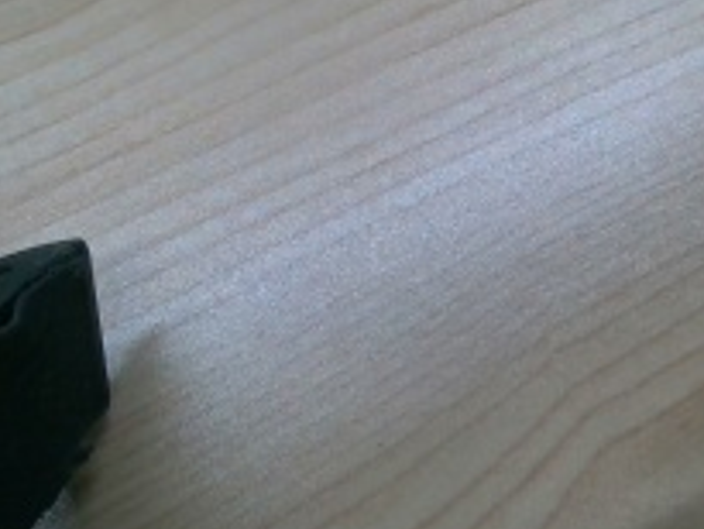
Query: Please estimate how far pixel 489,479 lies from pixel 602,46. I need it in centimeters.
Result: 7.1
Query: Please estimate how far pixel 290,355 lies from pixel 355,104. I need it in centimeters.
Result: 4.1
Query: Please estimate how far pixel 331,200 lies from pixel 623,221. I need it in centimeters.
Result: 4.2
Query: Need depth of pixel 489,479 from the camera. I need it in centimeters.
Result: 9.4
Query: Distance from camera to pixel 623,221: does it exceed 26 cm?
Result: Nope
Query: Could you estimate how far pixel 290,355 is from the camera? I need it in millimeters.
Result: 101
